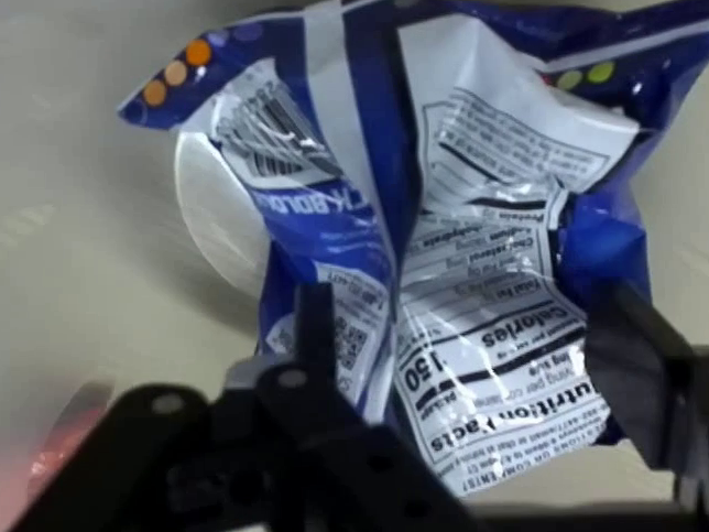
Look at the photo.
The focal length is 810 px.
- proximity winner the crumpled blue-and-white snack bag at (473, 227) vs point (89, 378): crumpled blue-and-white snack bag at (473, 227)
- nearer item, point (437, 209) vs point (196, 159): point (437, 209)
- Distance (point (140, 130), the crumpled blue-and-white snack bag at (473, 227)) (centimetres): 9.6
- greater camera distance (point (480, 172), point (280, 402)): point (480, 172)
